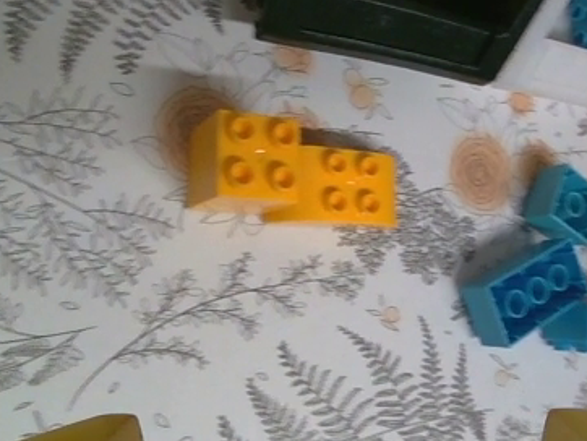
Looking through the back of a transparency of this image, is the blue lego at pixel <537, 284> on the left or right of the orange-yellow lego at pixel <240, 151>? left
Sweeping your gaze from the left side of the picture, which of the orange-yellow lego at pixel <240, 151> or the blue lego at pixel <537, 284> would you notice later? the blue lego
